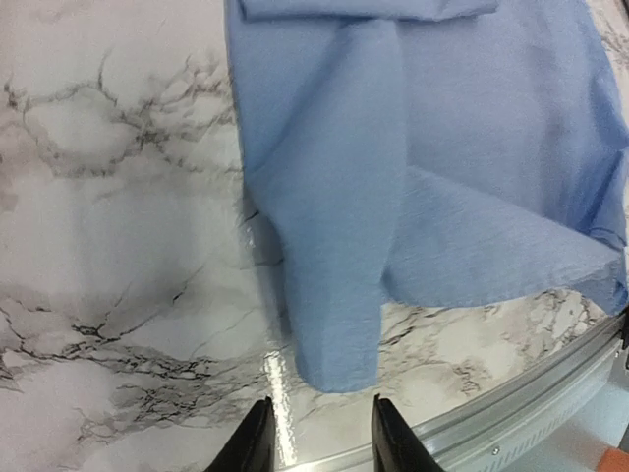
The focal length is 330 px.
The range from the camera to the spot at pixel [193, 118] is 0.129 m.
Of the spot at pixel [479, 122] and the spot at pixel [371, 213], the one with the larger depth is the spot at pixel [479, 122].
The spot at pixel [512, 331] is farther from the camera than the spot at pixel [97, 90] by 0.102 m.
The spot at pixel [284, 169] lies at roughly 0.132 m from the camera.
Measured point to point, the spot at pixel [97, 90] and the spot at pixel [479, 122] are 0.205 m apart.
